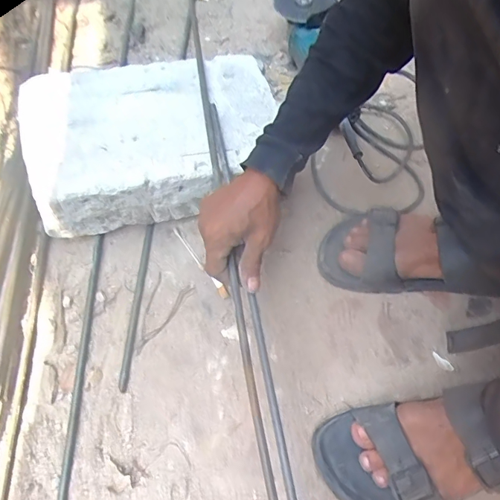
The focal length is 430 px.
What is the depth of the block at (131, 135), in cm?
58.8
